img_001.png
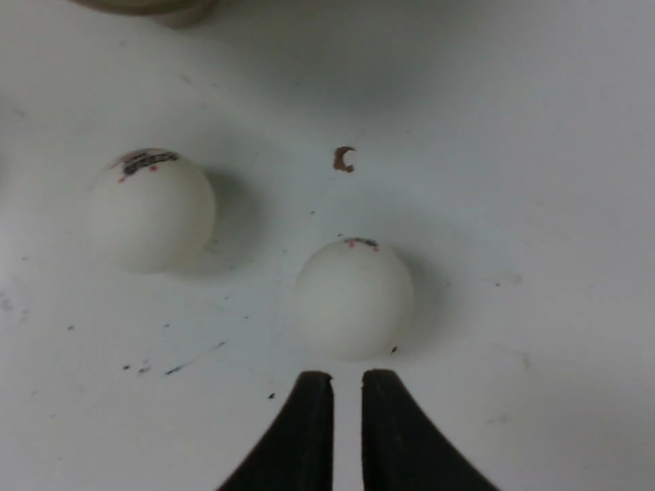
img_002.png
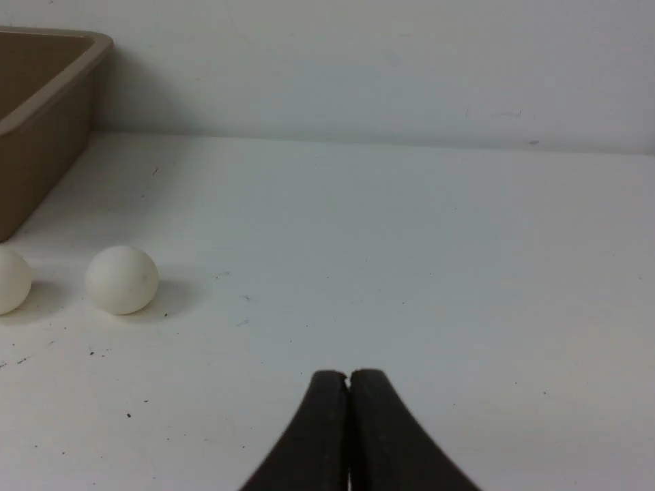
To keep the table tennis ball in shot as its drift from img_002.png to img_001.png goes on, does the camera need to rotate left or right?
right
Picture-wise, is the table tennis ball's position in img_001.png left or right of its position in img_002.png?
right
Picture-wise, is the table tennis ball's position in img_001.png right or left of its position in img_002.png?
right
